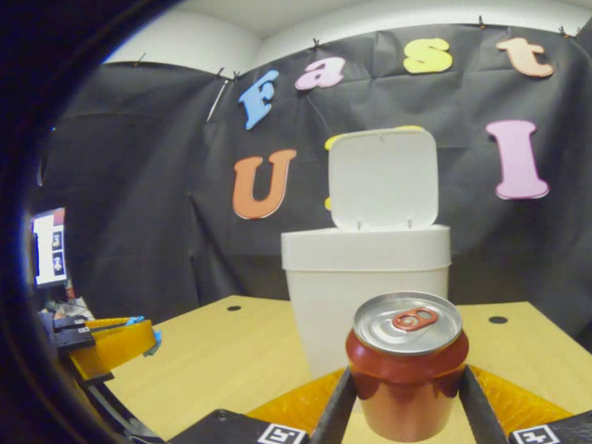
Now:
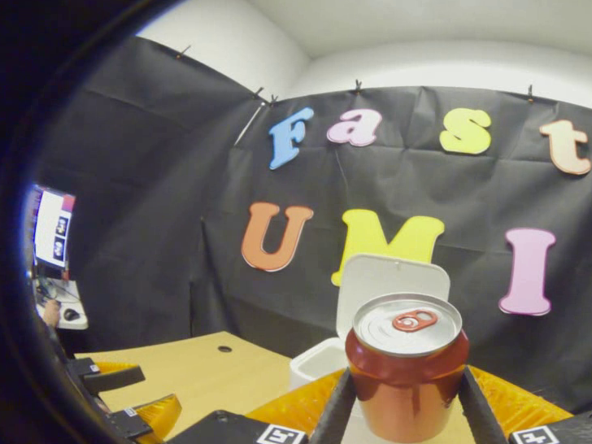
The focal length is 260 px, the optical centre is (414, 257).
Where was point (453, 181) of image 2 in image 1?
[425, 95]
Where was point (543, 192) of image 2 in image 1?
[513, 93]
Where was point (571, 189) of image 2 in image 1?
[539, 88]
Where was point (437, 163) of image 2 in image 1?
[405, 84]
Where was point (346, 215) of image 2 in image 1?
[327, 143]
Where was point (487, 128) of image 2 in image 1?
[446, 50]
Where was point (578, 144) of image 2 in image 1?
[536, 54]
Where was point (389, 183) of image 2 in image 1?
[364, 108]
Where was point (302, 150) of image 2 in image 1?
[274, 105]
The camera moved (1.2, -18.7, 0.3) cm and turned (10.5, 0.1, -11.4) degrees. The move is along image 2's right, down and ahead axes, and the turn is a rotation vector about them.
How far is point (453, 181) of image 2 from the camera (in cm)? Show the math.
In image 1: (425, 95)
Lens distortion: too large to triangulate
Depth by eye: about 86.1 cm
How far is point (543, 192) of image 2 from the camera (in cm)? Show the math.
In image 1: (513, 93)
Lens distortion: too large to triangulate
Depth by eye: about 78.4 cm
